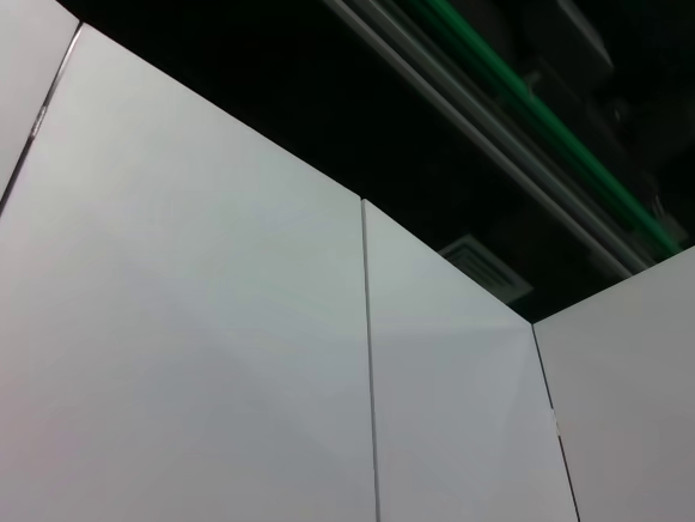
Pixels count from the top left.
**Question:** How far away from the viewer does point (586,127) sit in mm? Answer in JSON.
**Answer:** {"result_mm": 2662}

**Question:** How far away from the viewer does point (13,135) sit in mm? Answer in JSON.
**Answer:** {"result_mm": 628}

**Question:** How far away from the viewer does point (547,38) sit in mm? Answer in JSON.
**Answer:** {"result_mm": 2442}

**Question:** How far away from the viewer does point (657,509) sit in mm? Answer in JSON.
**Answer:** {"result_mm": 908}

